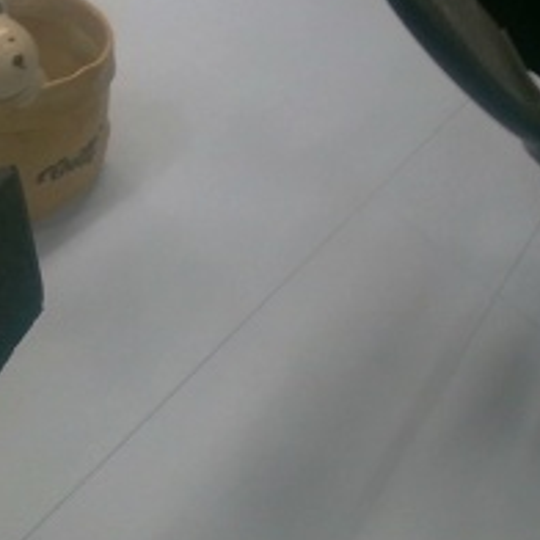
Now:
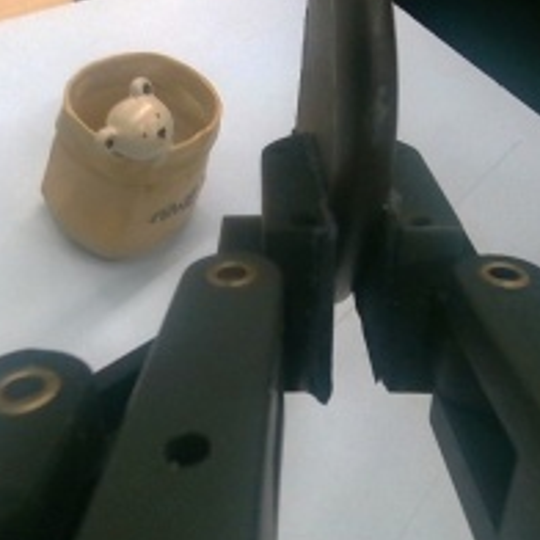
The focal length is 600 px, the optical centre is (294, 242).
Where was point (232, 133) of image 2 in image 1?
[153, 83]
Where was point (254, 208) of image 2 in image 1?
[178, 164]
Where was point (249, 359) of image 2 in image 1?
on the gripper
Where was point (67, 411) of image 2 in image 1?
on the gripper
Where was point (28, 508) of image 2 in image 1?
on the gripper
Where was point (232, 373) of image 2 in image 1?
on the gripper
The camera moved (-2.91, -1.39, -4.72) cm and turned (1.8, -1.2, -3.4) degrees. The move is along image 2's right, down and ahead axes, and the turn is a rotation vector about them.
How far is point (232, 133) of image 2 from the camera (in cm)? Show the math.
In image 1: (153, 83)
Lens distortion: small
Without the rotation = (153, 83) rotated by (-1.8, 1.2, 3.4) degrees = (176, 96)
Parallax in x = 176 - 232 = -56 px
Pixels from centre = 176 - 294 = -118 px
Depth = (focal length × move right - pixels from centre × move ahead) / parallax = (600 × (-2.91) - (-118) × (-4.72)) / (-56) = (-1746 - 556.96) / (-56) = -2302.96 / (-56) = 41.1 cm
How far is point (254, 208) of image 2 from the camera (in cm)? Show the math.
In image 1: (178, 164)
Lens distortion: small
Without the rotation = (178, 164) rotated by (-1.8, 1.2, 3.4) degrees = (196, 177)
Parallax in x = 196 - 254 = -58 px
Pixels from centre = 196 - 294 = -98 px
Depth = (focal length × move right - pixels from centre × move ahead) / parallax = (600 × (-2.91) - (-98) × (-4.72)) / (-58) = (-1746 - 462.56) / (-58) = -2208.56 / (-58) = 38.1 cm
